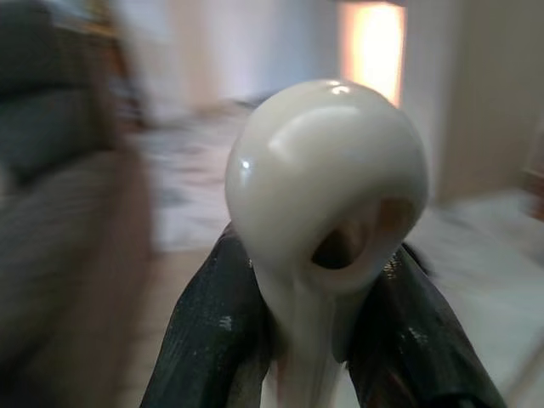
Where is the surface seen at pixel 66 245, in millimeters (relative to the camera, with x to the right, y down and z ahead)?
(-468, 94, 771)

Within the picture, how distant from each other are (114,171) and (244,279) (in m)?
1.019

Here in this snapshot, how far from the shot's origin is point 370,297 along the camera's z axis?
0.211 ft

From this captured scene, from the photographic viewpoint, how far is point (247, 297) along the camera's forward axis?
0.062 metres

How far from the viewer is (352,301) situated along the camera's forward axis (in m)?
0.060

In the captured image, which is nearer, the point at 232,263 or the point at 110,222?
the point at 232,263

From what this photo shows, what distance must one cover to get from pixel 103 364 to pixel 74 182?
17.09 inches

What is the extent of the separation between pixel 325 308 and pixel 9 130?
105.5 cm

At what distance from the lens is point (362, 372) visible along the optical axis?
64mm

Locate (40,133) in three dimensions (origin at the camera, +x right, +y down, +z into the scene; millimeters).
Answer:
(-600, -180, 879)

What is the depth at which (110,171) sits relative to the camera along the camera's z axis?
95.3 cm

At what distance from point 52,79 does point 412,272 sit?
3.469ft

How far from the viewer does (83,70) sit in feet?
3.131

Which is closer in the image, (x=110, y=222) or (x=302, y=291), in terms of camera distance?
(x=302, y=291)

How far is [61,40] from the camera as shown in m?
0.878

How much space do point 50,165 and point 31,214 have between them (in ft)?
0.608

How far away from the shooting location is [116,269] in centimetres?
87.5

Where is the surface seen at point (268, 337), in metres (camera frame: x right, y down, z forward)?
(-0.001, 0.026, 0.066)

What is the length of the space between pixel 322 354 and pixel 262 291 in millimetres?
19

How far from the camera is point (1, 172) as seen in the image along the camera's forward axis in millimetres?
863
